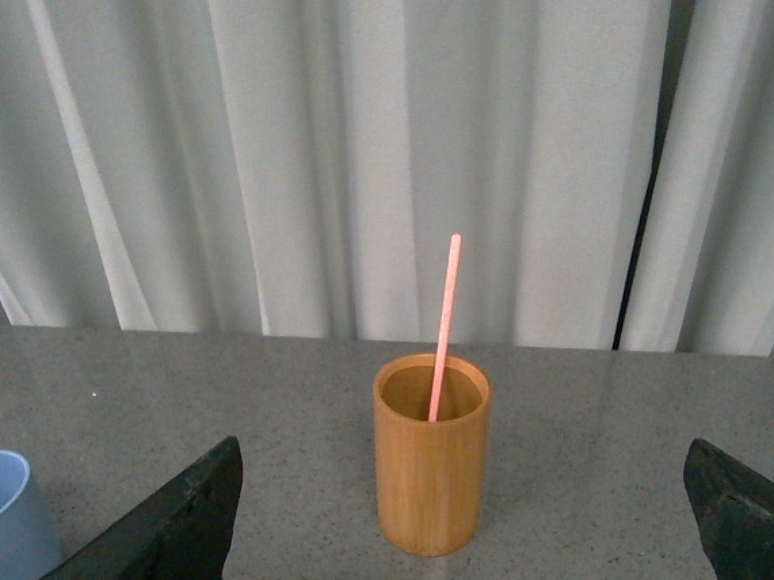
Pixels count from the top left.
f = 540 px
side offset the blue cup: left 24.9 centimetres
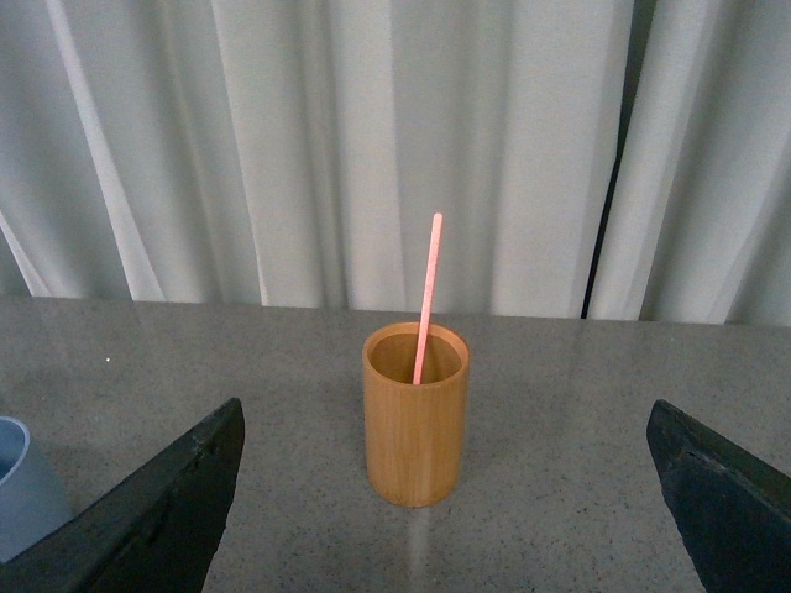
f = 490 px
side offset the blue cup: left 25.0 centimetres
